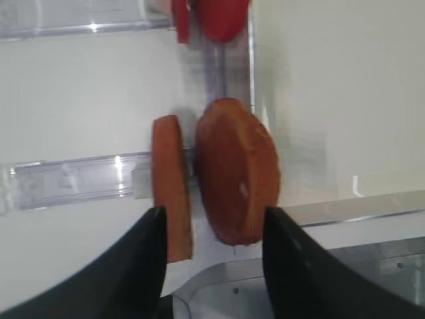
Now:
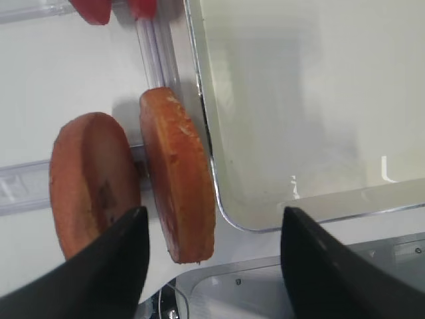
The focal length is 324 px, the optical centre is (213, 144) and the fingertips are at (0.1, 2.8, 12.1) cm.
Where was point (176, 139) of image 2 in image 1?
[255, 138]
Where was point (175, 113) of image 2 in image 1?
[250, 119]
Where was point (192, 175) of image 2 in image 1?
[267, 167]
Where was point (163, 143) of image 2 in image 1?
[243, 141]
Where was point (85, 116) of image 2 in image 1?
[168, 117]
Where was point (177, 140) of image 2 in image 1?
[256, 139]
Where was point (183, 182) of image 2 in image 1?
[260, 172]
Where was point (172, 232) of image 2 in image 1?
[235, 218]
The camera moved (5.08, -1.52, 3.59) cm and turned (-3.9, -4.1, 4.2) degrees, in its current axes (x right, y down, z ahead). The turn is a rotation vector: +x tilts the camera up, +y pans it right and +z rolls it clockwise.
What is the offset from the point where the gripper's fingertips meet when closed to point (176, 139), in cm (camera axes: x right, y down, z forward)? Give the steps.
In image 1: (255, 138)
Lens distortion: small
Without the rotation = (255, 138) rotated by (3.9, 4.1, -4.2) degrees = (278, 112)
Shift in x = 278 - 176 = 102 px
Pixels from centre = 278 - 213 = 65 px
Depth = (focal length * move right - pixels from centre * move ahead) / shift = (324 * 5.08 - 65 * 3.59) / 102 = (1645.92 - 233.35) / 102 = 1412.57 / 102 = 13.8 cm
Right of the camera = (x - centre x) * depth / focal length = (176 - 213) * 13.8 / 324 = -1.6 cm
Down from the camera = (y - centre y) * depth / focal length = (139 - 144) * 13.8 / 324 = -0.2 cm
Offset = (right, down, depth) - fingertips = (-1.6, -0.2, 13.8) - (0.1, 2.8, 12.1) = (-1.7, -3.0, 1.7) cm
Would the fingertips close on that exact spot? no
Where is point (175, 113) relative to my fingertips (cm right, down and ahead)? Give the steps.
In image 1: (250, 119)
Lens distortion: small
Without the rotation = (250, 119) rotated by (3.9, 4.1, -4.2) degrees = (271, 93)
Shift in x = 271 - 175 = 96 px
Pixels from centre = 271 - 213 = 58 px
Depth = (focal length * move right - pixels from centre * move ahead) / shift = (324 * 5.08 - 58 * 3.59) / 96 = (1645.92 - 208.22) / 96 = 1437.7 / 96 = 15.0 cm
Right of the camera = (x - centre x) * depth / focal length = (175 - 213) * 15.0 / 324 = -1.8 cm
Down from the camera = (y - centre y) * depth / focal length = (113 - 144) * 15.0 / 324 = -1.4 cm
Offset = (right, down, depth) - fingertips = (-1.8, -1.4, 15.0) - (0.1, 2.8, 12.1) = (-1.9, -4.2, 2.9) cm
Would the fingertips close on that exact spot? no
